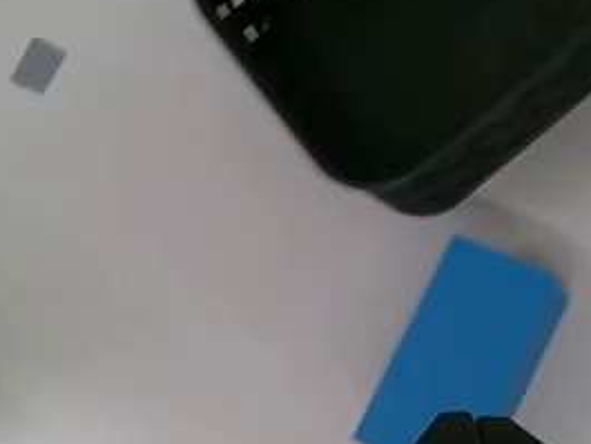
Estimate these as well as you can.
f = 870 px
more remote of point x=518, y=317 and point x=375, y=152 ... Point x=375, y=152
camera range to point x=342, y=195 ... 0.365 m
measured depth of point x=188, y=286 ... 0.384 m
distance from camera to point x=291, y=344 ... 0.357 m
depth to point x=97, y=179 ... 0.417 m
